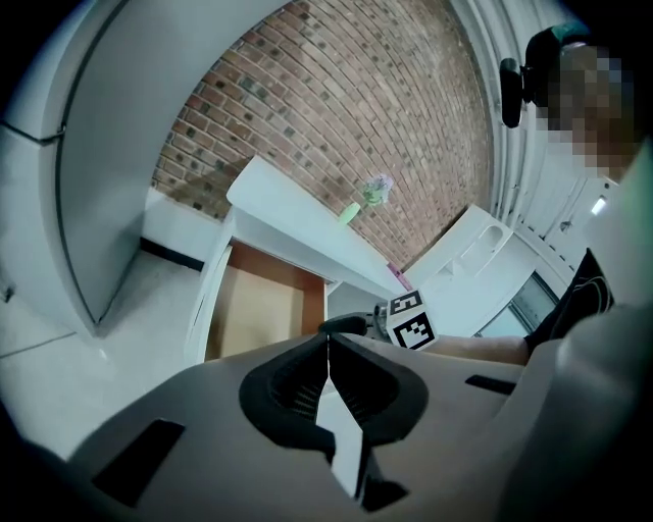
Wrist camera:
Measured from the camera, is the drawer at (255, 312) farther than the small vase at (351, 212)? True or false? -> False.
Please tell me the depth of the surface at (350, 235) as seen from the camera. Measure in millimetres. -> Somewhere near 800 millimetres.
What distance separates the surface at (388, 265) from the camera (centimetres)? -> It's roughly 95.2 centimetres from the lens.
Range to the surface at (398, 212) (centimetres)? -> 120.3 centimetres or so.
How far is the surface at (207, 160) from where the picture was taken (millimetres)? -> Approximately 542 millimetres.
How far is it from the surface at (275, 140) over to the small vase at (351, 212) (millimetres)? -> Around 523 millimetres.
